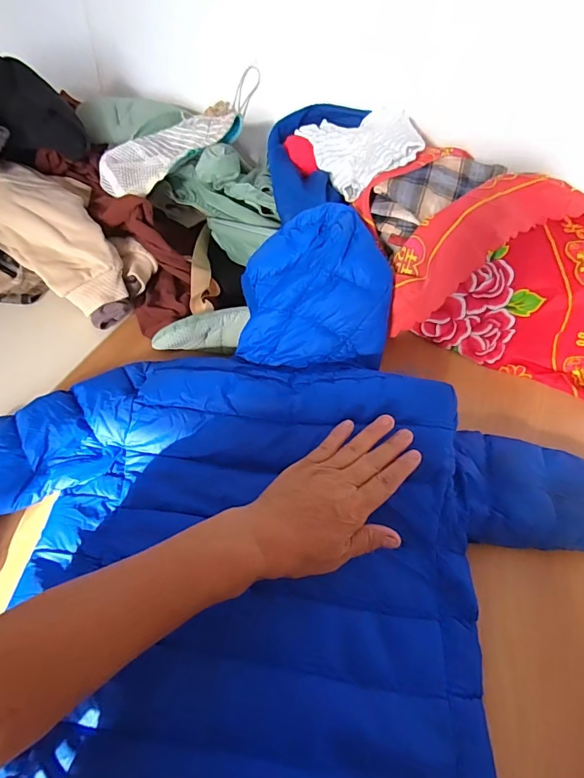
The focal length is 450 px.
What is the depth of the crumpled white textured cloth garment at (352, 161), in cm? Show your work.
Opposite edges: (319, 170), (404, 111)
Actual span ~ 14.0 cm
Apparent span = sqrt((404 - 319)**2 + (170 - 111)**2) = 103 px
Depth = focal length * actual span / apparent span = 450 * 14.0 / 103 = 61.2 cm
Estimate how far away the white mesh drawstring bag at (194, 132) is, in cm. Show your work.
Opposite edges: (100, 182), (258, 87)
Actual span ~ 24.8 cm
Apparent span = sqrt((258 - 100)**2 + (182 - 87)**2) = 184 px
Depth = focal length * actual span / apparent span = 450 * 24.8 / 184 = 60.7 cm
